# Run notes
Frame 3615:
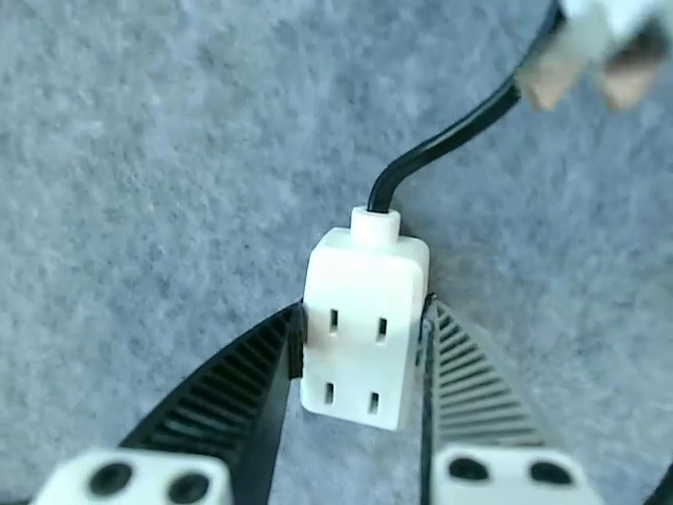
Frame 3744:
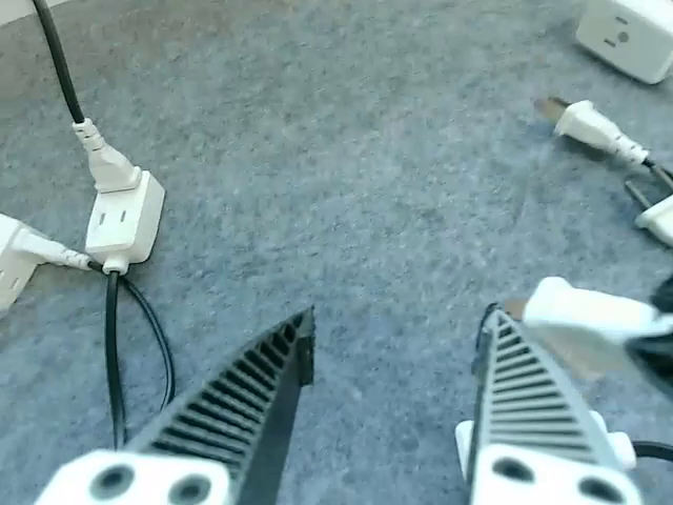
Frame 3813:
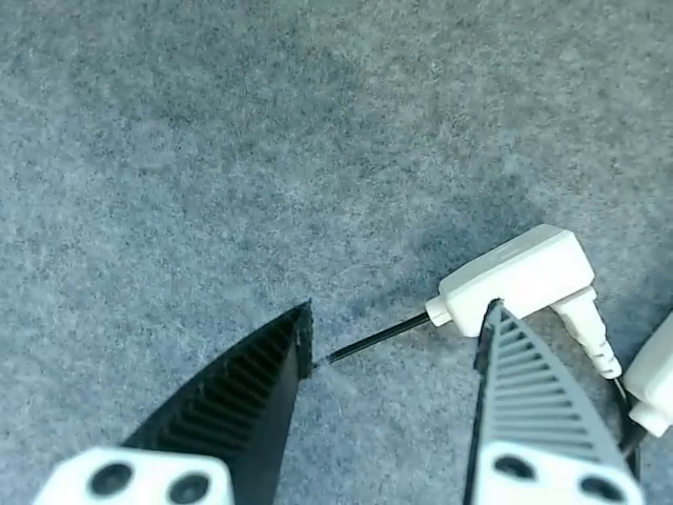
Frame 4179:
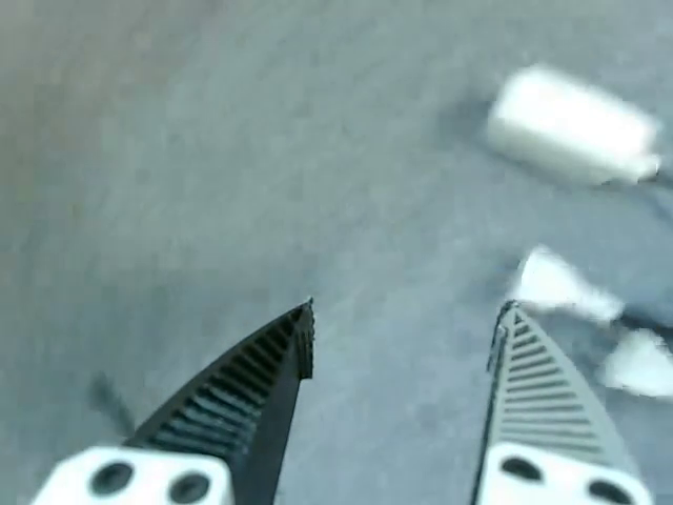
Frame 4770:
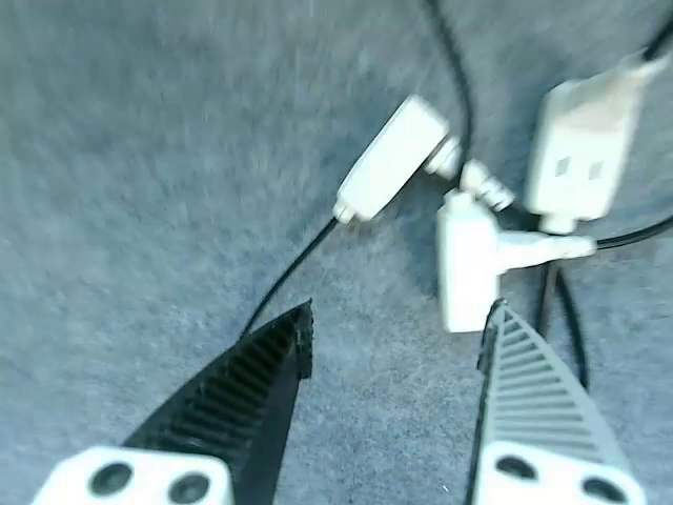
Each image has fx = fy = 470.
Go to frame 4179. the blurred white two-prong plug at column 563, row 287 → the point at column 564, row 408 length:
4.7 inches
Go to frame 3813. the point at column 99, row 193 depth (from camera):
8.8 inches
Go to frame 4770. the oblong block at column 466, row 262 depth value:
7.5 inches
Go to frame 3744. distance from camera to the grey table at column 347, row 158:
9.2 inches
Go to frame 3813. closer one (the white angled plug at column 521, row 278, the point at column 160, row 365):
the white angled plug at column 521, row 278
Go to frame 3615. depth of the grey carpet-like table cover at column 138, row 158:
5.5 inches
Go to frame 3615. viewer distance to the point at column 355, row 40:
4.5 inches
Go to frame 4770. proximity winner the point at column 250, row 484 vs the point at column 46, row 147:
the point at column 250, row 484
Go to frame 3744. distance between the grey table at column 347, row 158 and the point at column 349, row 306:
3.0 inches
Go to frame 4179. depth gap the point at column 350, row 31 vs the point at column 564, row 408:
4.9 inches
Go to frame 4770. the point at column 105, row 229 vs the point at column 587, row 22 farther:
the point at column 105, row 229
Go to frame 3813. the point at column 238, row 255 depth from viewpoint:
8.4 inches
